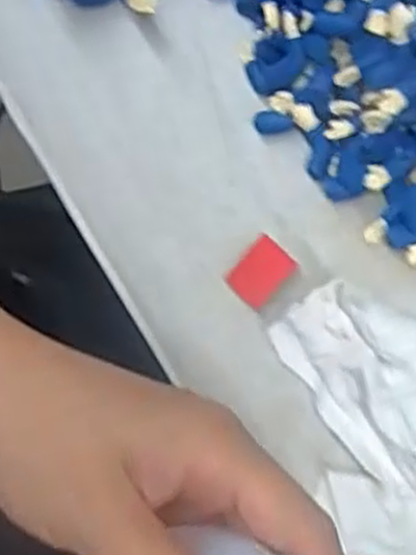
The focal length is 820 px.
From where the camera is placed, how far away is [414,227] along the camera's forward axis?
0.294 meters

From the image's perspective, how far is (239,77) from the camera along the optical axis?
1.052 ft

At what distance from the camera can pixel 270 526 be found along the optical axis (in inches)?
9.19

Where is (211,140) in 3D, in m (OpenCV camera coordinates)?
(0.001, -0.053, 0.316)

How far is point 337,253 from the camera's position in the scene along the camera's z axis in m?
0.305

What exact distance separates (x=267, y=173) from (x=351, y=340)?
71mm

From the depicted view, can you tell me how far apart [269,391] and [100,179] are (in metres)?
0.102

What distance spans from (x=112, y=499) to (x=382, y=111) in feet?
0.511

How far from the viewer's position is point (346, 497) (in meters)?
0.279

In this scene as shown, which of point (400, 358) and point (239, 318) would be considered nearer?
point (400, 358)

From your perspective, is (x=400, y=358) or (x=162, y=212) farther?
(x=162, y=212)

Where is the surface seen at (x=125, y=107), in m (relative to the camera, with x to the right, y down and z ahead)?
(-0.032, -0.067, 0.324)

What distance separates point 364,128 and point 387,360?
84 mm

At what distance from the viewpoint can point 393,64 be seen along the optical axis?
28.4 cm

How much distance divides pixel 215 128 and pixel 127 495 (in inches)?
5.73

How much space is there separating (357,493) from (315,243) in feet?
0.290

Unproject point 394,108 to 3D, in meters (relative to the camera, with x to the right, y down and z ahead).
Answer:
(0.067, -0.061, 0.285)

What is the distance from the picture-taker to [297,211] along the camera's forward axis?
1.013 feet

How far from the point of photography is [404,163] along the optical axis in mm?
294

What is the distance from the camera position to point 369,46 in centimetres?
28.6
